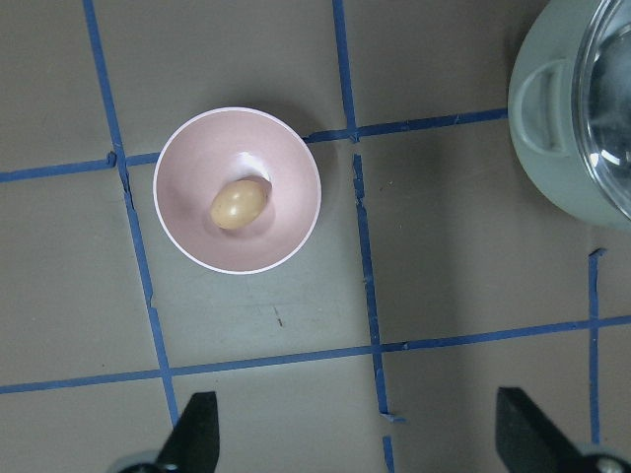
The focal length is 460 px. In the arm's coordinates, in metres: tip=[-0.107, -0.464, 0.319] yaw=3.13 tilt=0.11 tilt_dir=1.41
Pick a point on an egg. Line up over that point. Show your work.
Egg: pixel (240, 202)
Spot straight below the gripper: (335, 227)
Error right in the picture ≈ -0.091 m
Error up in the picture ≈ 0.032 m
Picture right, in the arm's axes = (cos(yaw), sin(yaw)) = (cos(3.13), sin(3.13)) = (-1.000, 0.012)
Picture up, in the arm's axes = (-sin(yaw), cos(yaw)) = (-0.012, -1.000)
Move = error right × picture right + error up × picture up = -0.091 × (-1.000, 0.012) + 0.032 × (-0.012, -1.000) = (0.091, -0.033) m
New position = tip + move = (-0.107, -0.464) + (0.091, -0.033) = (-0.016, -0.497) m
Length of the move = √(0.091² + (-0.033)²) = 0.097 m
Lined up before the move (within 0.02 m)? 0.097 ≥ 0.02, so no
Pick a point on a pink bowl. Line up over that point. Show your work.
Pink bowl: pixel (227, 145)
Spot straight below the gripper: (335, 227)
Error right in the picture ≈ -0.106 m
Error up in the picture ≈ 0.085 m
Picture right, in the arm's axes = (cos(yaw), sin(yaw)) = (cos(3.13), sin(3.13)) = (-1.000, 0.012)
Picture up, in the arm's axes = (-sin(yaw), cos(yaw)) = (-0.012, -1.000)
Move = error right × picture right + error up × picture up = -0.106 × (-1.000, 0.012) + 0.085 × (-0.012, -1.000) = (0.105, -0.086) m
New position = tip + move = (-0.107, -0.464) + (0.105, -0.086) = (-0.002, -0.550) m
Length of the move = √(0.105² + (-0.086)²) = 0.136 m
Lined up before the move (within 0.02 m)? 0.136 ≥ 0.02, so no
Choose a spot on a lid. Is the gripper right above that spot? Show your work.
Lid: pixel (601, 89)
Spot straight below the gripper: (335, 227)
Error right in the picture ≈ 0.236 m
Error up in the picture ≈ 0.133 m
Picture right, in the arm's axes = (cos(yaw), sin(yaw)) = (cos(3.13), sin(3.13)) = (-1.000, 0.012)
Picture up, in the arm's axes = (-sin(yaw), cos(yaw)) = (-0.012, -1.000)
Move = error right × picture right + error up × picture up = 0.236 × (-1.000, 0.012) + 0.133 × (-0.012, -1.000) = (-0.238, -0.130) m
New position = tip + move = (-0.107, -0.464) + (-0.238, -0.130) = (-0.345, -0.594) m
Length of the move = √((-0.238)² + (-0.130)²) = 0.271 m
Lined up (within 0.02 m)? 0.271 ≥ 0.02, so no
